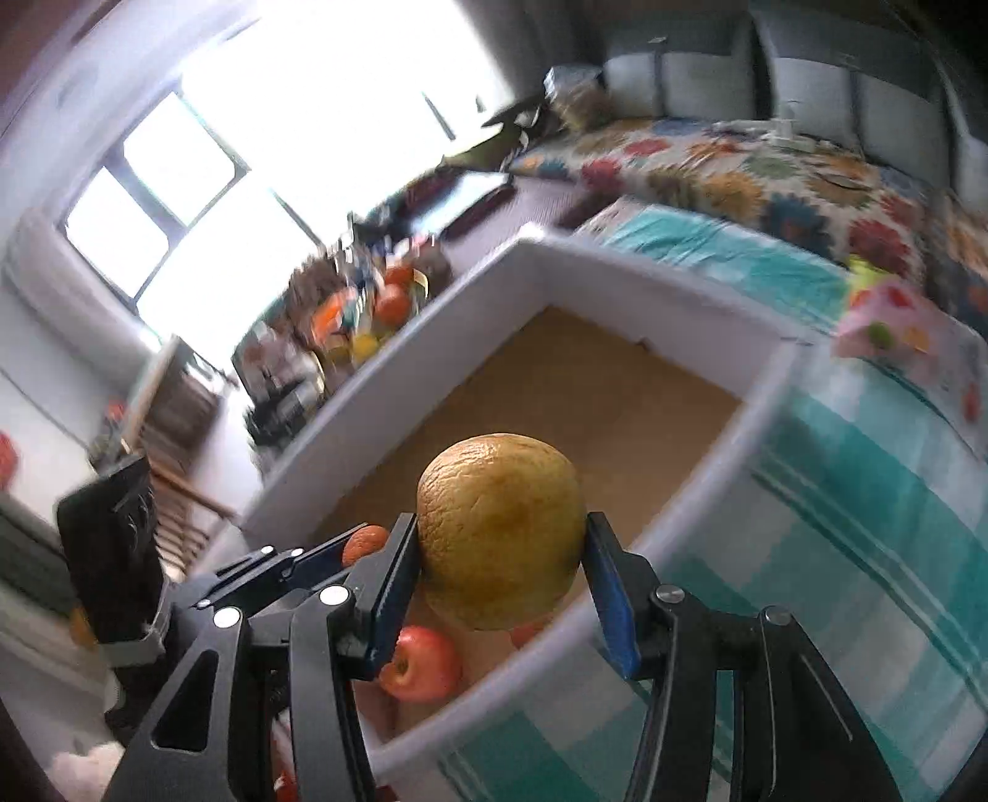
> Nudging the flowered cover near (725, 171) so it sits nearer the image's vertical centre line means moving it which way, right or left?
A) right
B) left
B)
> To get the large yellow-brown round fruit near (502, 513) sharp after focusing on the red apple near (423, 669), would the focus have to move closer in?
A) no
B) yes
B)
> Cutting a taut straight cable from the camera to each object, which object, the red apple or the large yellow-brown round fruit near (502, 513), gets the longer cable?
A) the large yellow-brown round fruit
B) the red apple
B)
